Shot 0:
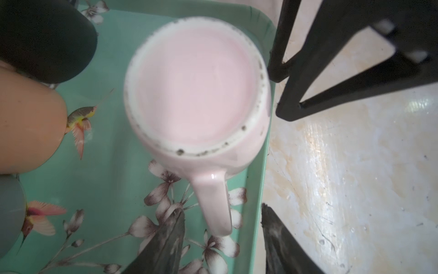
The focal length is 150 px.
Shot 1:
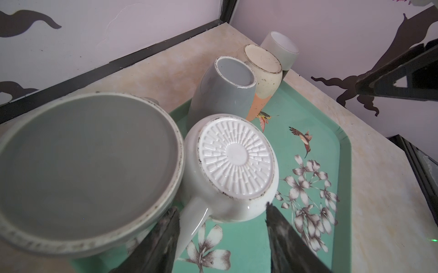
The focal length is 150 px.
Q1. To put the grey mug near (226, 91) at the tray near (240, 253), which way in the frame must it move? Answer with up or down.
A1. Down.

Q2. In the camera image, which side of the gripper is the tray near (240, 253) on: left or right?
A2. Right.

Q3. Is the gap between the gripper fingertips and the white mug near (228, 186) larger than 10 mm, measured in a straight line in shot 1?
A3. Yes.

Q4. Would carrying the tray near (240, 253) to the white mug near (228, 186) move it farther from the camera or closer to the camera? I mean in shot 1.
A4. Closer.

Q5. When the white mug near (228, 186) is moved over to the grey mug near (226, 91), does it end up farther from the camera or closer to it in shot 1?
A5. Farther.

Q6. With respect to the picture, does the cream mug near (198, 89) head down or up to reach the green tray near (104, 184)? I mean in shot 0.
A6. Down.

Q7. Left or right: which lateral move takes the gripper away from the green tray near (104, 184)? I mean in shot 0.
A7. Right.

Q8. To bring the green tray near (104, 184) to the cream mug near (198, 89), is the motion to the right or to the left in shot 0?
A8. Right.

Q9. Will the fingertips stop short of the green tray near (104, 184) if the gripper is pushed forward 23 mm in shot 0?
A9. Yes.

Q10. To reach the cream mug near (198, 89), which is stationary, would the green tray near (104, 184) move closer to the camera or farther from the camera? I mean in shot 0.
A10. Closer.

